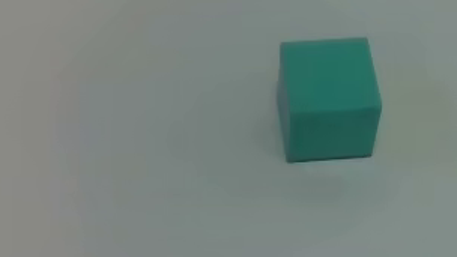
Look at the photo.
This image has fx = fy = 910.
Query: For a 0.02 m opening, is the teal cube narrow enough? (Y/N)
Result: N
